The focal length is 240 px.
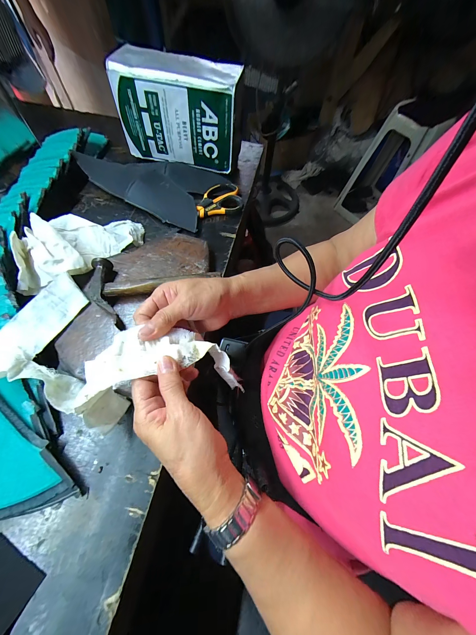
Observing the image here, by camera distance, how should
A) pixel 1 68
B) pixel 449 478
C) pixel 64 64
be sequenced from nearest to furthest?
1. pixel 449 478
2. pixel 1 68
3. pixel 64 64

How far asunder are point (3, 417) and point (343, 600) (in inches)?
14.54

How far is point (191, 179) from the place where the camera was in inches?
21.87

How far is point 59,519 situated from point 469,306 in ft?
1.313

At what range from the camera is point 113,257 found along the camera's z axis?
397mm

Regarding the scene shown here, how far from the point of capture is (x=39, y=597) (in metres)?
0.218

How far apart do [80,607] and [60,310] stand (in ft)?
1.025

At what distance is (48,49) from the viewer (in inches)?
46.19

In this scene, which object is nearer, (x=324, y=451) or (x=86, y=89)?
(x=324, y=451)

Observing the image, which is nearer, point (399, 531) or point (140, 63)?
point (399, 531)

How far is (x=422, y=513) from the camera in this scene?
125 mm

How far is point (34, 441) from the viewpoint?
263 millimetres

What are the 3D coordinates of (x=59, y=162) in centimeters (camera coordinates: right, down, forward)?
(-33.5, -29.1, 44.7)

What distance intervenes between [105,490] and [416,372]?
1.046ft

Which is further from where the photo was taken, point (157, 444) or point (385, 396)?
point (157, 444)

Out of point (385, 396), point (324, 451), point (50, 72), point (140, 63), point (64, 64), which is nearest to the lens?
point (385, 396)

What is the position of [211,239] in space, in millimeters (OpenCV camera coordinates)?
(-49, -146, 443)

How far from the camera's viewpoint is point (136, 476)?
26.6 centimetres

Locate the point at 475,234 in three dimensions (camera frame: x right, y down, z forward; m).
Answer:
(0.147, -0.051, 0.147)

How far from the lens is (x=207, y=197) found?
0.484 metres

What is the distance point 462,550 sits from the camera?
11.1cm

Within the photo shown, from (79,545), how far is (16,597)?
0.180 feet

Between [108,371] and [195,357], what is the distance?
0.082m
